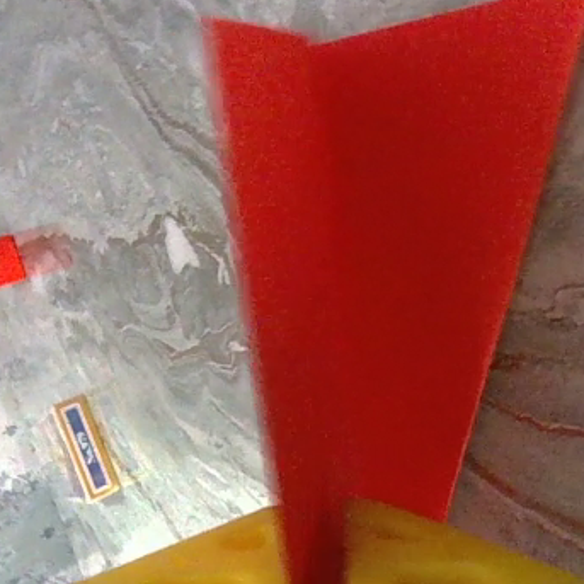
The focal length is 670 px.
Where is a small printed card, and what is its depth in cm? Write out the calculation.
Location: (79, 429)
Endpoints: (66, 400), (105, 497)
Size in the image = sqrt((105 - 66)**2 + (497 - 400)**2) = 105 px
Real size ~ 5.9 cm
Depth = focal length * real size / size in the image = 670 * 5.9 / 105 = 37.6 cm
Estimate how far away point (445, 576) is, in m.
0.071
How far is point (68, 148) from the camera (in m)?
0.265
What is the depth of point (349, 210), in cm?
11.3
